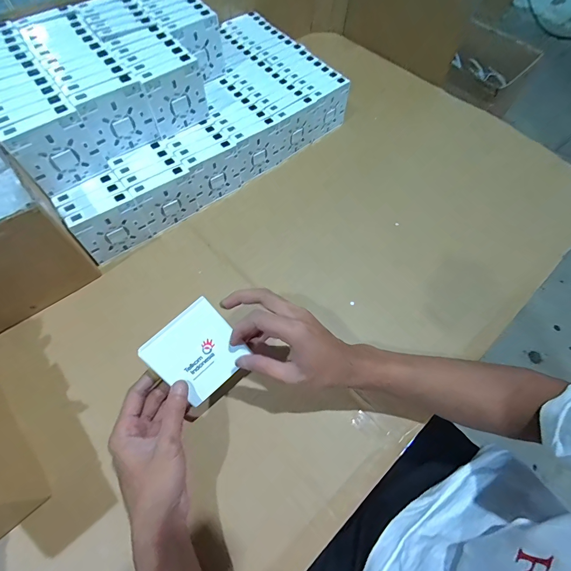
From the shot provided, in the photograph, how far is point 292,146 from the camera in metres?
0.588

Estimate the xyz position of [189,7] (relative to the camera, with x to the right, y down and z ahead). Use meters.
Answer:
(-0.148, -0.427, 0.492)

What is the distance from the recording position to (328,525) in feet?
1.123

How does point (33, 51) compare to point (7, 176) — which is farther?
point (33, 51)

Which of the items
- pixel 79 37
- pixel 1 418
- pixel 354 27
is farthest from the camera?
pixel 354 27

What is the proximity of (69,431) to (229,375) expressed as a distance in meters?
0.199

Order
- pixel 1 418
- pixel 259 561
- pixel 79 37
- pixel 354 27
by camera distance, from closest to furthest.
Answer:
pixel 259 561 < pixel 1 418 < pixel 79 37 < pixel 354 27

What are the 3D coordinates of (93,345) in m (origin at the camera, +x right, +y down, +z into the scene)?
(-0.251, 0.079, 0.419)

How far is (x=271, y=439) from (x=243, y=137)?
0.434m

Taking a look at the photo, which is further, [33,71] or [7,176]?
[33,71]

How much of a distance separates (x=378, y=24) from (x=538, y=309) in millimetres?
1239

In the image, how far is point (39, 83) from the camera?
39.3cm

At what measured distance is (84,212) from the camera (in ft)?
1.364

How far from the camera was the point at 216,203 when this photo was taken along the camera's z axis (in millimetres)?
546

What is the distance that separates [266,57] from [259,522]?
28.58 inches

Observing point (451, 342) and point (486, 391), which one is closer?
point (486, 391)

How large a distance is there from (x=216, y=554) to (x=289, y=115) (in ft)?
1.947

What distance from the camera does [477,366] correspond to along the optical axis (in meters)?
0.363

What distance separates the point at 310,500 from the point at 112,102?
53.3cm

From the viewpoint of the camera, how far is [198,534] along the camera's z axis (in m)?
0.322

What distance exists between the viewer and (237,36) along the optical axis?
2.049ft

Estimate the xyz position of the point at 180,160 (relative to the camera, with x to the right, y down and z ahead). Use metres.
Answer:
(-0.154, -0.183, 0.467)

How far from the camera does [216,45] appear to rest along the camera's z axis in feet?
1.706
